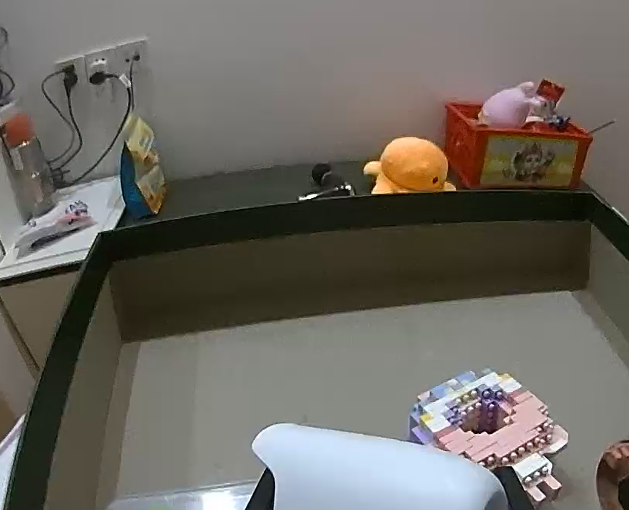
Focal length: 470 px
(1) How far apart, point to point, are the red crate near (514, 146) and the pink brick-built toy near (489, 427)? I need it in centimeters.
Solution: roughly 100.6 cm
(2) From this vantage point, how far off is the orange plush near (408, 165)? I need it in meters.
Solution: 0.950 m from the camera.
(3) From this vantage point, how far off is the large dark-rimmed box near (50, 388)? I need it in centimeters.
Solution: Roughly 15.4 cm.
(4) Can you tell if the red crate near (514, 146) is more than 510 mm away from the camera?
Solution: Yes
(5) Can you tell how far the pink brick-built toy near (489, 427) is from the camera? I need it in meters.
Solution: 0.151 m from the camera.
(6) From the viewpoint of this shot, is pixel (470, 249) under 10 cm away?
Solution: No
